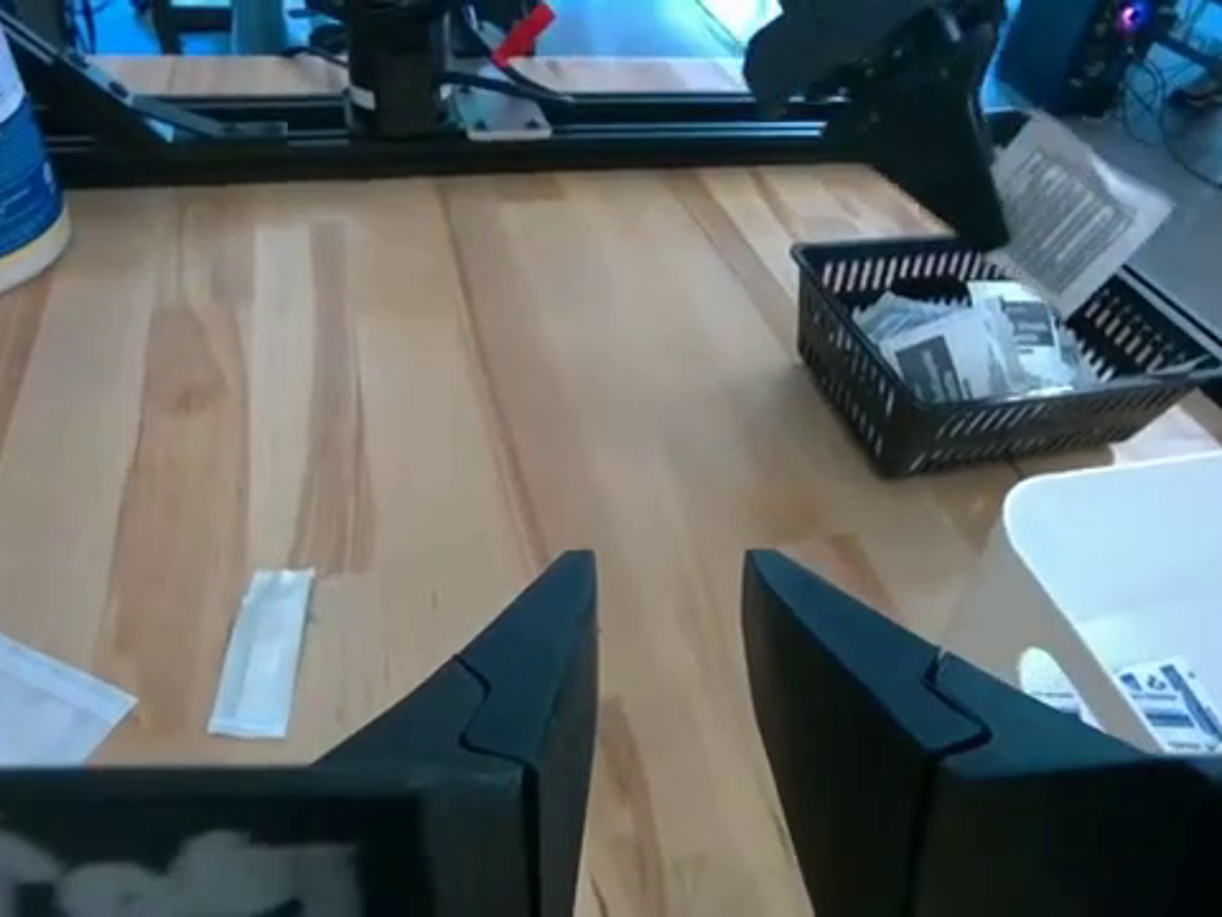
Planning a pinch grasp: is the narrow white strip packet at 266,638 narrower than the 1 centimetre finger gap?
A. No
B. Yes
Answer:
A
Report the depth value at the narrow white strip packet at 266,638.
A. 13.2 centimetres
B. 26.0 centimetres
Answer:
B
